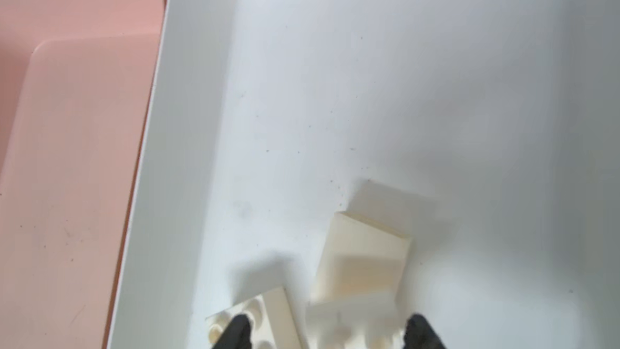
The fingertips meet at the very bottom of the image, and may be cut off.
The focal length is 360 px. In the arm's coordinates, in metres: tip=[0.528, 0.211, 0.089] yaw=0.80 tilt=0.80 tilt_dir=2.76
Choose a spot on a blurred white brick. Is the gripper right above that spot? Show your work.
Blurred white brick: pixel (353, 343)
Spot straight below the gripper: (368, 313)
Gap right in the image: about -0.007 m
Gap up in the image: about -0.011 m
Image right, in the arm's axes = (cos(yaw), sin(yaw)) = (cos(0.80), sin(0.80)) = (0.697, 0.717)
Image up, in the arm's axes = (-sin(yaw), cos(yaw)) = (-0.717, 0.697)
Move = gap right * image right + gap up * image up = -0.007 * (0.697, 0.717) + (-0.011) * (-0.717, 0.697) = (0.003, -0.013) m
Target = tip + move = (0.528, 0.211) + (0.003, -0.013) = (0.531, 0.198) m
Length of the move = sqrt(0.003^2 + (-0.013)^2) = 0.013 m
Lined up (within 0.02 m)? 0.013 < 0.02, so yes
